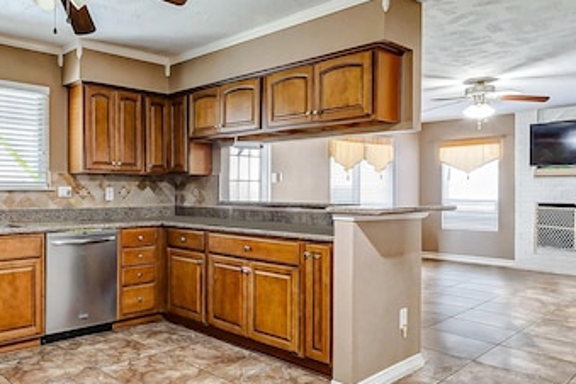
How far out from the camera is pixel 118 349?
349 cm

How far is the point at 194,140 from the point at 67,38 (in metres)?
1.41

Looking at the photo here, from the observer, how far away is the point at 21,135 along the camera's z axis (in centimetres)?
393

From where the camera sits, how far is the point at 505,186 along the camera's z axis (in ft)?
27.0

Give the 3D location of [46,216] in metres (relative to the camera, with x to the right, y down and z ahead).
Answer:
(-2.08, 0.21, 4.03)

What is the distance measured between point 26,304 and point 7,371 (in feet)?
1.70

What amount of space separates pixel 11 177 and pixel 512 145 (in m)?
7.02

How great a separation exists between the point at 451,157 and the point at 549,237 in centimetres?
176

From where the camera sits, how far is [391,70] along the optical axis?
338cm

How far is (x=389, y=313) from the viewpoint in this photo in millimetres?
3253

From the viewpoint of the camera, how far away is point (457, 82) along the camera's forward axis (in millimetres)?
6025

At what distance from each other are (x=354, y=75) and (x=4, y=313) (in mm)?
2858

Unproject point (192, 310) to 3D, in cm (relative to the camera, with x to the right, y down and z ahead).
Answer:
(-78, 96, 398)

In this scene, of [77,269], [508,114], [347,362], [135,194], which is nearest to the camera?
[347,362]

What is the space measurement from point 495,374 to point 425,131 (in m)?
5.89

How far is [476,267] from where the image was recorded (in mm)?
7989

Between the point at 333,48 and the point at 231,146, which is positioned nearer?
the point at 333,48

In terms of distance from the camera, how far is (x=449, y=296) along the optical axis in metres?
5.83

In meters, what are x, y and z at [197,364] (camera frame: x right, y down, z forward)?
(-0.61, 1.16, 3.30)

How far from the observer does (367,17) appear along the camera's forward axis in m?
3.27

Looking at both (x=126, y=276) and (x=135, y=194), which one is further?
(x=135, y=194)

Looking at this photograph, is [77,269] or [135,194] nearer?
[77,269]

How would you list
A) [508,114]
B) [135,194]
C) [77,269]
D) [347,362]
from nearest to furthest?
[347,362] → [77,269] → [135,194] → [508,114]
